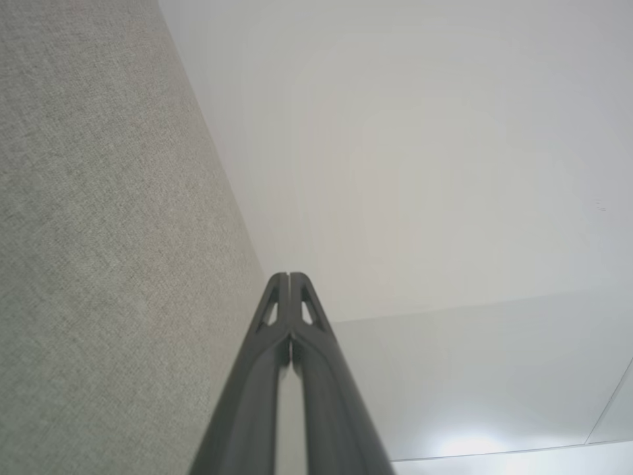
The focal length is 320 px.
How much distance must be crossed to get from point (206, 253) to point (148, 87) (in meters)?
0.15

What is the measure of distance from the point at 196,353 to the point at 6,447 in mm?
135

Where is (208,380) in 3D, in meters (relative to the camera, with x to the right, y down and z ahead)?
(-0.088, 0.116, 0.259)

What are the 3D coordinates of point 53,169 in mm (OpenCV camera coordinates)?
(-132, -34, 149)

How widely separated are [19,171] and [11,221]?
0.080 ft

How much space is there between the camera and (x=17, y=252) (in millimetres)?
127

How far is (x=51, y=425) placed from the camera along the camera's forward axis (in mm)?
133

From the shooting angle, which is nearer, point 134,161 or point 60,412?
point 60,412

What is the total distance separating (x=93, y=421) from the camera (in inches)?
6.04

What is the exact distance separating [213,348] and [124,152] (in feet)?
0.56

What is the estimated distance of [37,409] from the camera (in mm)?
128

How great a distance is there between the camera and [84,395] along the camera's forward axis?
0.15 m

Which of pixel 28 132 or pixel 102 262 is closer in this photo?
pixel 28 132

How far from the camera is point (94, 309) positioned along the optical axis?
16.1cm

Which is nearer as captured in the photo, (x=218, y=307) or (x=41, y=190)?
(x=41, y=190)

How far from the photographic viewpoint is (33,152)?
0.14 metres

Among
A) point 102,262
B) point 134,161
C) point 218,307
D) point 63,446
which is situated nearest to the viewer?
point 63,446

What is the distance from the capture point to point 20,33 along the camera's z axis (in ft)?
0.46

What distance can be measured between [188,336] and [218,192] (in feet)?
0.56

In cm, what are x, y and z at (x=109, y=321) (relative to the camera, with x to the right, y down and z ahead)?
(-11.4, 4.6, 17.0)

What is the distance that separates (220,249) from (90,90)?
0.587 feet

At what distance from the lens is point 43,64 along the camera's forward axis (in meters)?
0.15

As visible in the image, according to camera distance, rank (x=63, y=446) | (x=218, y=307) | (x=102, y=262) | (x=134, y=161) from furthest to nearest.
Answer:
(x=218, y=307)
(x=134, y=161)
(x=102, y=262)
(x=63, y=446)
